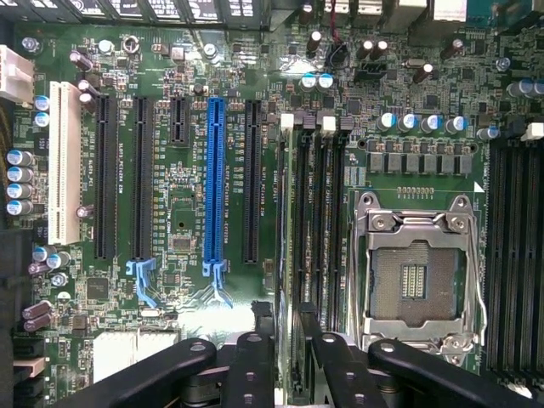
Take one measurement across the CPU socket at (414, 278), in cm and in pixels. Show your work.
Physical size ≈ 7.3 cm
Endpoints: (356, 276), (479, 281)
Apparent size = sqrt((479 - 356)^2 + (281 - 276)^2) = 123 px
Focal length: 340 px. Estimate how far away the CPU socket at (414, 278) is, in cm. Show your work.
Depth = focal length * physical size / apparent size = 340 * 7.3 / 123 = 20.2 cm
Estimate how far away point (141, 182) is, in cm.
19.0
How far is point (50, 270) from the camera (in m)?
0.19
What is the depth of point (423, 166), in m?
0.19
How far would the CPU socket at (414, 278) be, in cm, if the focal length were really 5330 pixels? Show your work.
Depth = focal length * physical size / apparent size = 5330 * 7.3 / 123 = 316.3 cm
